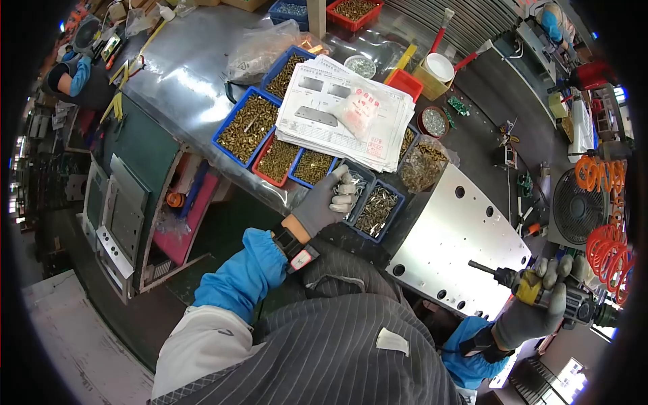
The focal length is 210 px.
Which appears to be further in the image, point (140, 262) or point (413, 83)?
point (140, 262)

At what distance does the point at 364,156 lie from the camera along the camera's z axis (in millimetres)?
495

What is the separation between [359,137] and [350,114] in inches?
2.55

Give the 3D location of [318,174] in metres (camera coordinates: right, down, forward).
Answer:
(-0.015, -0.069, 0.522)

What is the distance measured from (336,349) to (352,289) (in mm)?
186

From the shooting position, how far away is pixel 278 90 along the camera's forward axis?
514 mm

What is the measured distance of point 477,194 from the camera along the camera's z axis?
0.42 metres

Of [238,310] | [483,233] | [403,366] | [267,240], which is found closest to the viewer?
[403,366]

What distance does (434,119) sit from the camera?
20.92 inches

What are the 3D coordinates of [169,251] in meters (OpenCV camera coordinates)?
(-0.915, 0.293, 0.951)

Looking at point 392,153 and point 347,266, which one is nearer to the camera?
point 347,266

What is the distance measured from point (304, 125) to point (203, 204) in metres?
0.78

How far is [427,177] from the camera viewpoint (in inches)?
21.36

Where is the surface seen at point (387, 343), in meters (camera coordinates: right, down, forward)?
(0.077, 0.172, 0.200)

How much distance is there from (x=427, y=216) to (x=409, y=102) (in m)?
0.30

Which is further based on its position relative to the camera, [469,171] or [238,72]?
[469,171]

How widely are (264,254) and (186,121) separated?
56.2 cm

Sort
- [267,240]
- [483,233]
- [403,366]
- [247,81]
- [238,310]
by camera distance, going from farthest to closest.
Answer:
[247,81], [483,233], [267,240], [238,310], [403,366]

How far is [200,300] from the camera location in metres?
0.26

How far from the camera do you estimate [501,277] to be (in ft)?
0.59

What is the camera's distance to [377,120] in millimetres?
490

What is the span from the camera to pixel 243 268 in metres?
0.32

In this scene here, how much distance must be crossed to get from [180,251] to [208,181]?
435 millimetres
